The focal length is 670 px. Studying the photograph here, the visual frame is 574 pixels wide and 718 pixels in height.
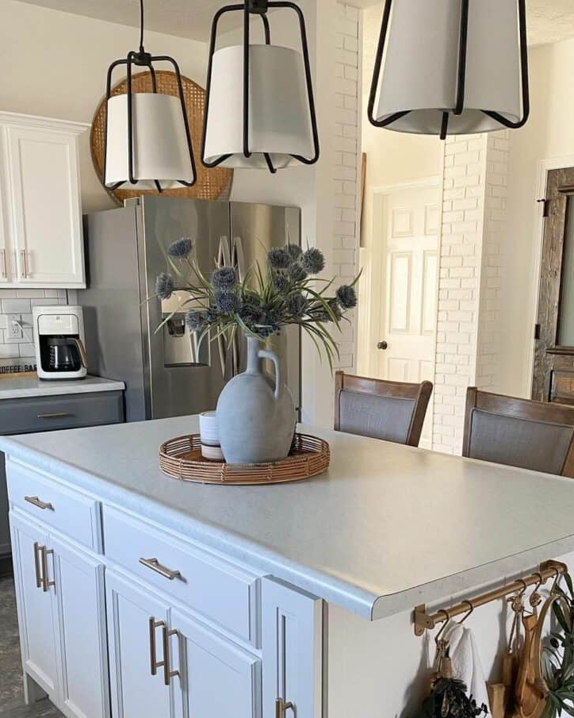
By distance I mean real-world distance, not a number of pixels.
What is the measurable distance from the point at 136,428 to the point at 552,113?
12.1 ft

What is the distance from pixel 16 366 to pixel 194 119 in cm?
188

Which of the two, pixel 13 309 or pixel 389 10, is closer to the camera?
pixel 389 10

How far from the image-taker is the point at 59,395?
3296mm

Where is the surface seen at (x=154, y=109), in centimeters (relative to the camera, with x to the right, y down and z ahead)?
(-36, -69, 186)

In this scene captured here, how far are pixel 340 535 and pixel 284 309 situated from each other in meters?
0.54

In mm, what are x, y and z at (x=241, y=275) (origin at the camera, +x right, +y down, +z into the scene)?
(-237, -433, 3506)

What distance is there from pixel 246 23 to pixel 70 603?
1558 millimetres

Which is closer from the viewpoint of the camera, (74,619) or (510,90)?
(510,90)

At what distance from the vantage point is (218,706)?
1.34m

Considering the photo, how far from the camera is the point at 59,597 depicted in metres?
1.93

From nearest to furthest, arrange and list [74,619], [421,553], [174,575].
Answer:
[421,553], [174,575], [74,619]

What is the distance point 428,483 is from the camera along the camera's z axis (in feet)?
5.30

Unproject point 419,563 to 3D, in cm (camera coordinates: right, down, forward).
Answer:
(22, 34, 111)

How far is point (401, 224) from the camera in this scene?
5429 mm

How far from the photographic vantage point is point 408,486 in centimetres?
159

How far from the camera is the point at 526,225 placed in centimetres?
470

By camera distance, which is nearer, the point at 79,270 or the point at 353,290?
the point at 353,290

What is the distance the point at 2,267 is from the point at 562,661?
2.99 meters

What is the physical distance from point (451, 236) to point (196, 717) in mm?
4023

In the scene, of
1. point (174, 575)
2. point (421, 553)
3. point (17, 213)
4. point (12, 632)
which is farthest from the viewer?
point (17, 213)

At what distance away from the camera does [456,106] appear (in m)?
1.13

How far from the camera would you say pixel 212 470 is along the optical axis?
1.58m
